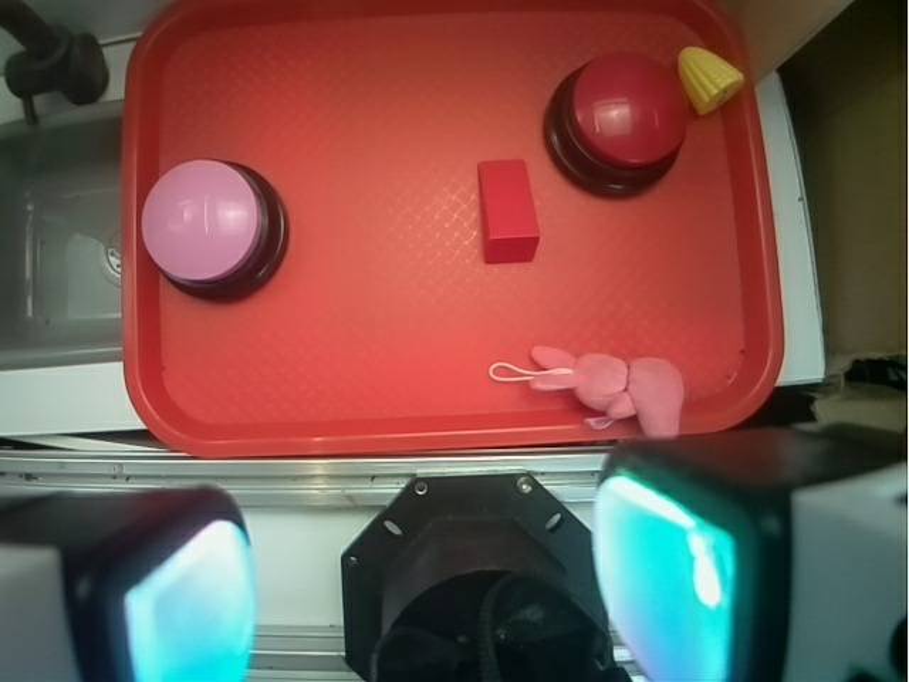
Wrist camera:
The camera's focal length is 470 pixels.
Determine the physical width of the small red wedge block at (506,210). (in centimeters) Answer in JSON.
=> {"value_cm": 3.2}
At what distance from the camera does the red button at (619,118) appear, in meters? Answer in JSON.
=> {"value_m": 0.268}
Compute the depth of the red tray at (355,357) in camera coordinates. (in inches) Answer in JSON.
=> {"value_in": 11.5}
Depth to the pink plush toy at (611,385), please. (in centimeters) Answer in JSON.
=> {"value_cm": 26.3}
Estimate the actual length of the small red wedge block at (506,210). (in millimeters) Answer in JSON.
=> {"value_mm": 63}
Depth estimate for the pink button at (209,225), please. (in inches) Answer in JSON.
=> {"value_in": 10.2}
